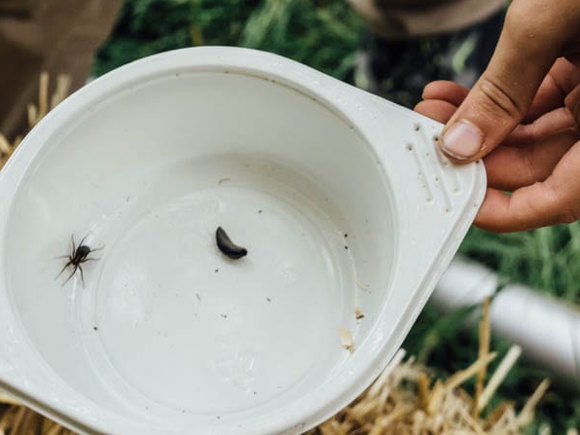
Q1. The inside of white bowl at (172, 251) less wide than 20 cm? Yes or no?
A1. Yes.

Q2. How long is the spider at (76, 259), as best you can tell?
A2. 1.8 cm.

